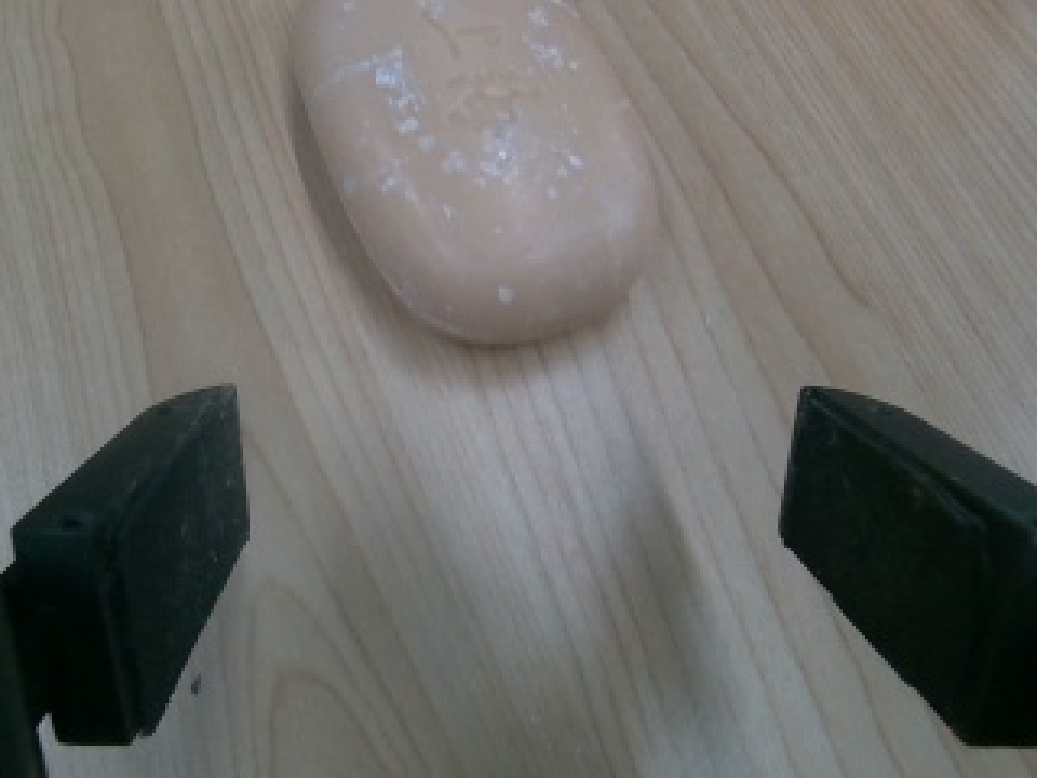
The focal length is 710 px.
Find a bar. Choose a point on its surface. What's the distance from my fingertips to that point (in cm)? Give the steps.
Where the fingertips would meet: pixel (514, 429), depth ≈ 11.2 cm
Bar: pixel (477, 153), depth ≈ 11.8 cm
Forward = object depth − fingertip depth = 11.8 − 11.2 = 0.6 cm
Right of the fingertips ≈ -0.6 cm
Down from the fingertips ≈ -4.6 cm
Total distance = √(forward² + right² + down²) = √(0.6² + (-0.6)² + (-4.6)²) = 4.7 cm
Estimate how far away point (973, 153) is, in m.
0.158
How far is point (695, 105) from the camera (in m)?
0.158
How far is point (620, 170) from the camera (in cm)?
12.3
